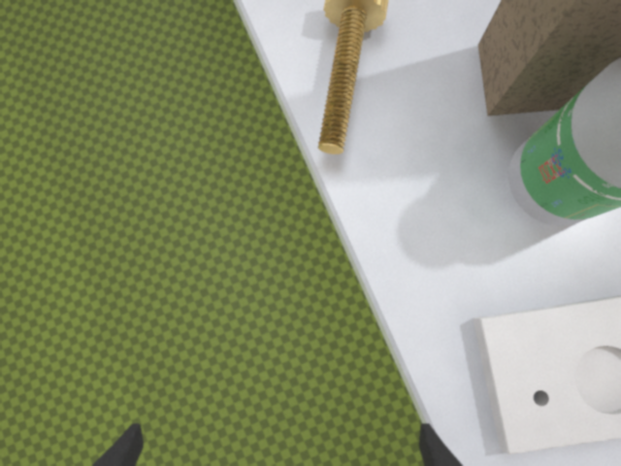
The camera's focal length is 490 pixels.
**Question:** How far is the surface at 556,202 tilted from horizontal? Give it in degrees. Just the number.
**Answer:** 90

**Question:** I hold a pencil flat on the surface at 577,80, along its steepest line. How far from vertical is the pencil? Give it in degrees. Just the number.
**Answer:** 0

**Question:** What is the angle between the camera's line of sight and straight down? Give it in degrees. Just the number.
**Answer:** 10

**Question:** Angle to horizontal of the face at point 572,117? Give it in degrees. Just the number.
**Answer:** 89

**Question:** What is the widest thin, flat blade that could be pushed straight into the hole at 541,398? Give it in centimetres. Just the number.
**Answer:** 0.6

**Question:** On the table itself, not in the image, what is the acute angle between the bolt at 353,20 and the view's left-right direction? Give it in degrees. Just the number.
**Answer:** 80

